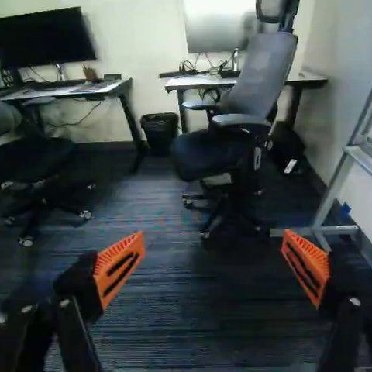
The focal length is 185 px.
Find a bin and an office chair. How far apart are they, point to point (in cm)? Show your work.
Bin: pixel (160, 133), depth ~ 187.2 cm
Office chair: pixel (224, 147), depth ~ 102.3 cm
Difference across the image ~ 69.0 cm
Depth difference = 187.2 - 102.3 = 84.9 cm
Distance = sqrt(difference across the image**2 + depth difference**2) = sqrt(69.0**2 + 84.9**2) = 109.4 cm
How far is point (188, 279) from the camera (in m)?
1.002
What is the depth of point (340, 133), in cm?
125.0
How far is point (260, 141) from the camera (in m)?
0.834
